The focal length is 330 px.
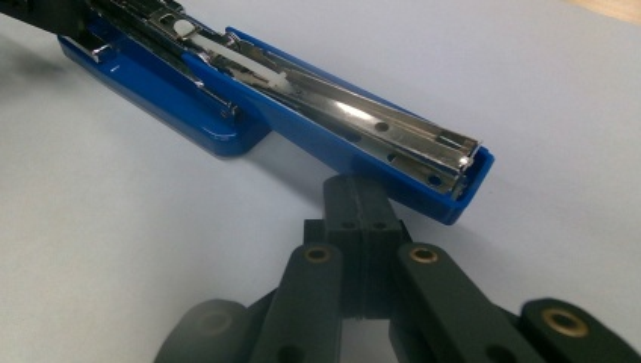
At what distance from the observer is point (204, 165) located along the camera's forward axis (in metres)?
0.135

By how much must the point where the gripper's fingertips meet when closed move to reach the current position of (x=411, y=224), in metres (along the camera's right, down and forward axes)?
(0.025, 0.010, 0.009)

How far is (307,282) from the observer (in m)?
0.060

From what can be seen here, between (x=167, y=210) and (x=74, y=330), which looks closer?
(x=74, y=330)

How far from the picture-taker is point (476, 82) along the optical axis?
16.5 cm

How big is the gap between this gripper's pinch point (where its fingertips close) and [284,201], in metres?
0.026

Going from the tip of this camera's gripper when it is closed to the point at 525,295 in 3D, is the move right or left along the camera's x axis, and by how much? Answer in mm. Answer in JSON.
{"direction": "right", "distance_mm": 59}

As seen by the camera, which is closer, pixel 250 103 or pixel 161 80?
pixel 250 103

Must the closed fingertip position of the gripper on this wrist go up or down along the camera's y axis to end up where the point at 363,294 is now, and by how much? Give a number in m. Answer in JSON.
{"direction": "down", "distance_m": 0.019}

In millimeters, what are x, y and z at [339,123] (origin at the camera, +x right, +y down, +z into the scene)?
(6, -18, 102)

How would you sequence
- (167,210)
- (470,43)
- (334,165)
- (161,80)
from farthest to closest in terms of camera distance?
1. (470,43)
2. (161,80)
3. (167,210)
4. (334,165)

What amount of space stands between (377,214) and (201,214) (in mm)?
73

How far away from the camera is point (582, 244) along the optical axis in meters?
0.118

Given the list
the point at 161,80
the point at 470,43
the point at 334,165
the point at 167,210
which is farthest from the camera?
the point at 470,43

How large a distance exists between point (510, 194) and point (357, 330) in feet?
0.264

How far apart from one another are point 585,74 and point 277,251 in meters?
0.181

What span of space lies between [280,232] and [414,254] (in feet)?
0.202

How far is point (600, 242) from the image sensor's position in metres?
0.118

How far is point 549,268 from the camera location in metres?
0.113

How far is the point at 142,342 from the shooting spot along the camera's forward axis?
0.099 m

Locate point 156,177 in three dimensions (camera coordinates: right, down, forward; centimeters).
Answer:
(-6.5, -0.1, 13.1)

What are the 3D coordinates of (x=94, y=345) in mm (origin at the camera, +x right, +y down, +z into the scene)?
(-68, 50, 98)

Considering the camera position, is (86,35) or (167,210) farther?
(86,35)

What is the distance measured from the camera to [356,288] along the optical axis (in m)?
0.074

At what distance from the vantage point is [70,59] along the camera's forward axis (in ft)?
0.560

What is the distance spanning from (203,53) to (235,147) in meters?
0.038
